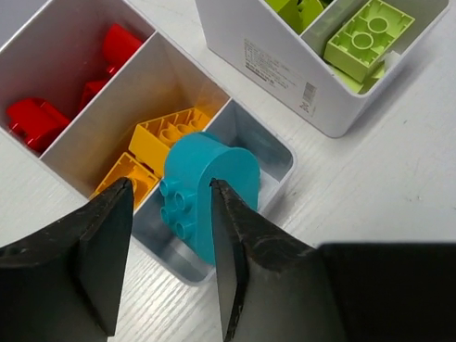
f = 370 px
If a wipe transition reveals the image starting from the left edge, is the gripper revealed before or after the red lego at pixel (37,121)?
after

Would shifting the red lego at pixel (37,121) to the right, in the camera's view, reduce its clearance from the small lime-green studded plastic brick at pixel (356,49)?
yes

